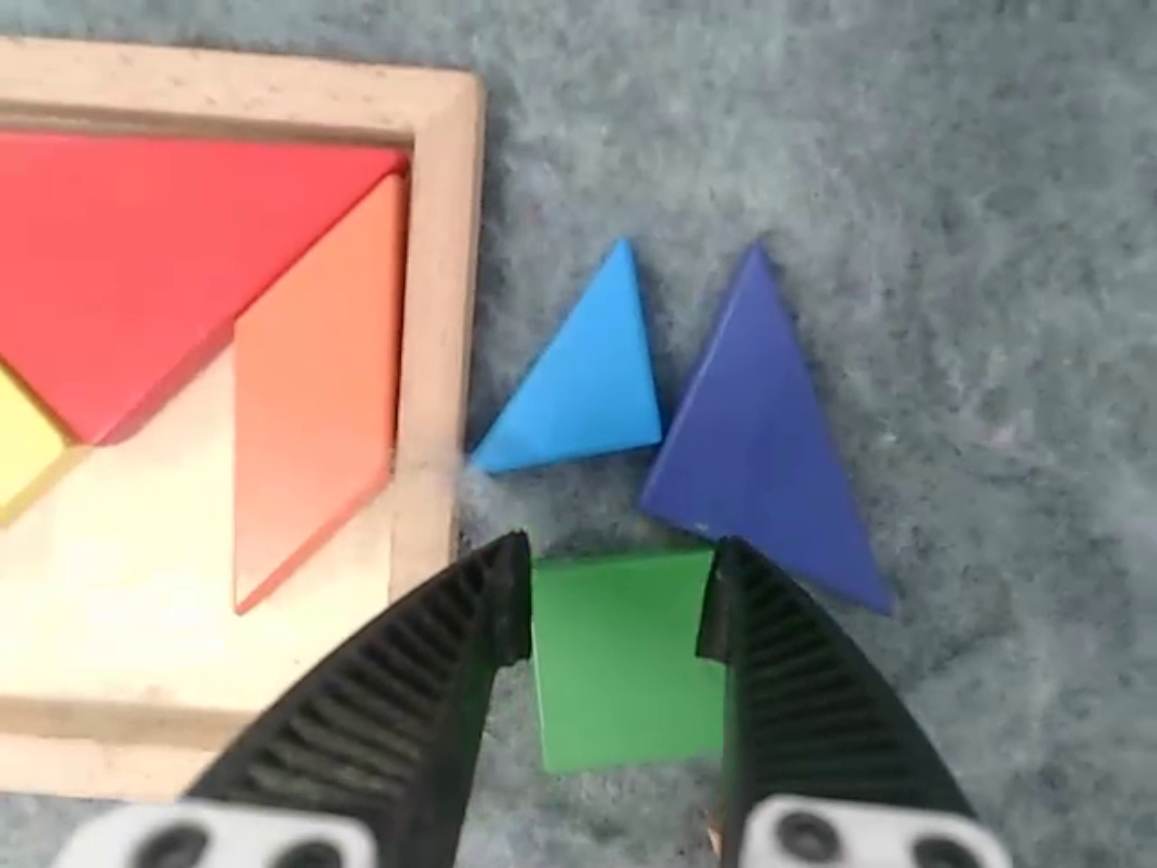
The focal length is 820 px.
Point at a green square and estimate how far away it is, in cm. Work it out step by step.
Pixel: (626, 660)
Opposite edges: (619, 555), (635, 763)
Size in pixels = √((635 − 619)² + (763 − 555)²) = 209 px
Physical size ≈ 3.5 cm
Depth = focal length × physical size / size in pixels = 820 × 3.5 / 209 = 13.7 cm
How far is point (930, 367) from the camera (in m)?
0.14
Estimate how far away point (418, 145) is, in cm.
12.8
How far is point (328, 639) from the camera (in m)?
0.14
